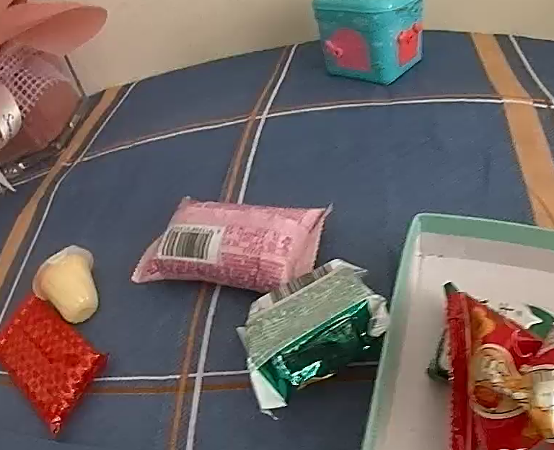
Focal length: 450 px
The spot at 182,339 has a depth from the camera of 24.3 cm.
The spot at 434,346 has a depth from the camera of 19.7 cm.
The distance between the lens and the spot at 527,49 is 39.5 cm.
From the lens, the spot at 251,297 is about 25.0 cm away.
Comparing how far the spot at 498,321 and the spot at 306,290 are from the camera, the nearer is the spot at 498,321.
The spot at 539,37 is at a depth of 41.5 cm.
